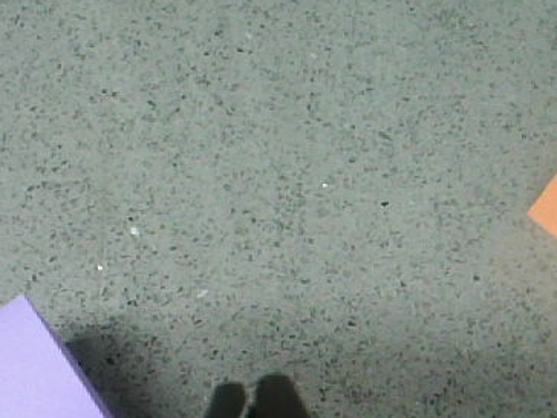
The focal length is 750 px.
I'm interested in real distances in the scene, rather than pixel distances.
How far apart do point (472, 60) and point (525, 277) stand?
0.353 feet

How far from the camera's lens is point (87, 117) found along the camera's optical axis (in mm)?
336

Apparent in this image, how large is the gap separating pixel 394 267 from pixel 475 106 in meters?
0.09

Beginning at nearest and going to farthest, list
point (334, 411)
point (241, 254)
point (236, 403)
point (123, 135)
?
point (236, 403) < point (334, 411) < point (241, 254) < point (123, 135)

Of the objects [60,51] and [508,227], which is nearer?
[508,227]

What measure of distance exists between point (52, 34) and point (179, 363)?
16.9 centimetres

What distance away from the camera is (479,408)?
291 millimetres

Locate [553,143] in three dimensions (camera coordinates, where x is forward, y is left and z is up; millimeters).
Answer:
(341, -121, 29)

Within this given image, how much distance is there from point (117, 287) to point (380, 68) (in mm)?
157

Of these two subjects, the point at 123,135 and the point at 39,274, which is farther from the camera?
the point at 123,135

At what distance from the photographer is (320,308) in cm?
30.4

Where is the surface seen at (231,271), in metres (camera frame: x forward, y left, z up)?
(0.309, 0.019, -0.026)

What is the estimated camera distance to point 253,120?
0.34m

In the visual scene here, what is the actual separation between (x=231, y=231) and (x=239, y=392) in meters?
0.22

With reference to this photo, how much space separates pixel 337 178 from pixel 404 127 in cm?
4.0

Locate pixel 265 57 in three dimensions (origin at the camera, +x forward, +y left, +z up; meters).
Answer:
(0.354, 0.006, 0.071)

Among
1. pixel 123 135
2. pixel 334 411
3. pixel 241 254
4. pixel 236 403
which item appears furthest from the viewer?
pixel 123 135

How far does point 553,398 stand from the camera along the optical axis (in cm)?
29.4

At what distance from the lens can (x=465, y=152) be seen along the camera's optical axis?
0.34 metres

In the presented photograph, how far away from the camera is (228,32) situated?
359mm

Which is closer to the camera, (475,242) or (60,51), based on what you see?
(475,242)

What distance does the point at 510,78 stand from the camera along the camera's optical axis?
355 mm

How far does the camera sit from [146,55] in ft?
1.15
